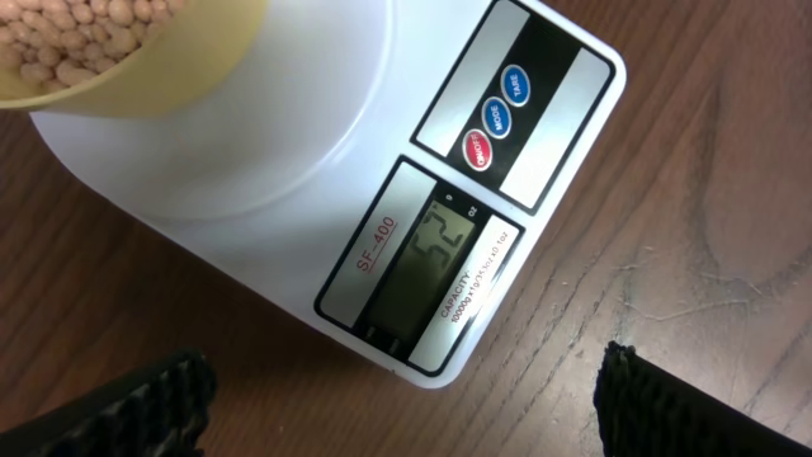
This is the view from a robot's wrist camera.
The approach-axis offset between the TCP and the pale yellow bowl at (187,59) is 0.054 m.
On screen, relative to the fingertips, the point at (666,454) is lower.
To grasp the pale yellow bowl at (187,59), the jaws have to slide left.
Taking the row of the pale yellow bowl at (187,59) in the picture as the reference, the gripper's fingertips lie below it.
